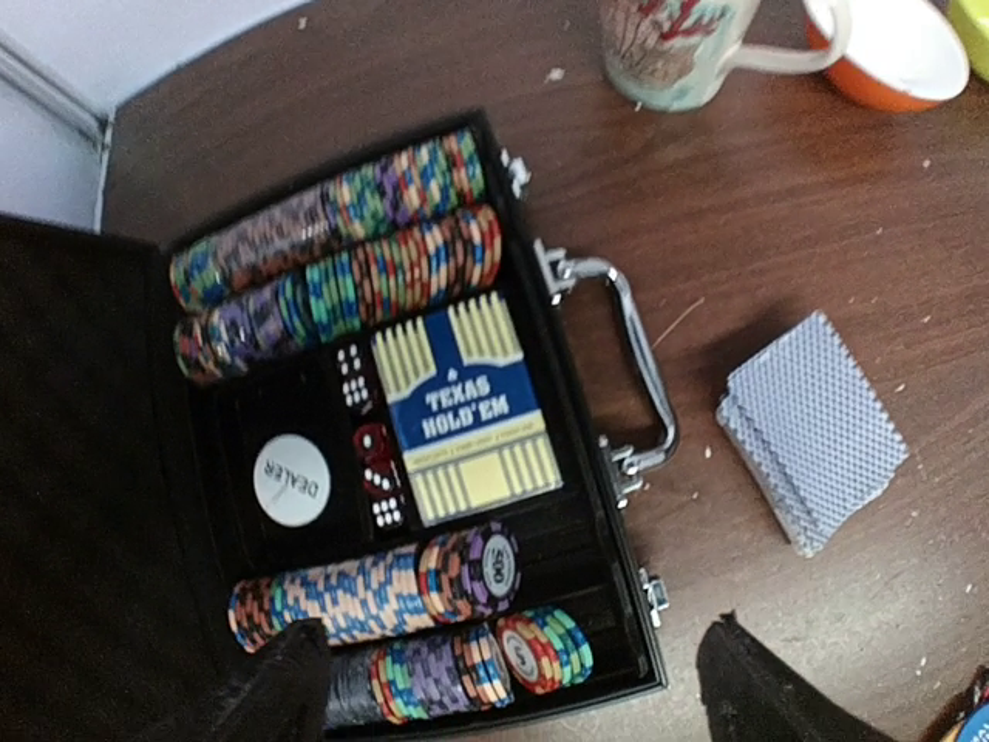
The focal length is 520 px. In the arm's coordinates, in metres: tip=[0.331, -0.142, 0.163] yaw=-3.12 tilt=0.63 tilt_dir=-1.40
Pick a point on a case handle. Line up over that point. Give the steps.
Case handle: at (561, 271)
Where the gripper would land: (551, 556)
Gap right in the picture ~ 0.008 m
Gap up in the picture ~ 0.130 m
Picture right, in the arm's axes = (cos(yaw), sin(yaw)) = (cos(-3.12), sin(-3.12)) = (-1.000, -0.022)
Picture up, in the arm's axes = (-sin(yaw), cos(yaw)) = (0.022, -1.000)
Move = gap right * picture right + gap up * picture up = 0.008 * (-1.000, -0.022) + 0.130 * (0.022, -1.000) = (-0.005, -0.130) m
Target = tip + move = (0.331, -0.142) + (-0.005, -0.130) = (0.326, -0.272) m
Distance to move = sqrt((-0.005)**2 + (-0.130)**2) = 0.130 m
Lined up before moving (within 0.02 m)? 0.130 >= 0.02, so no
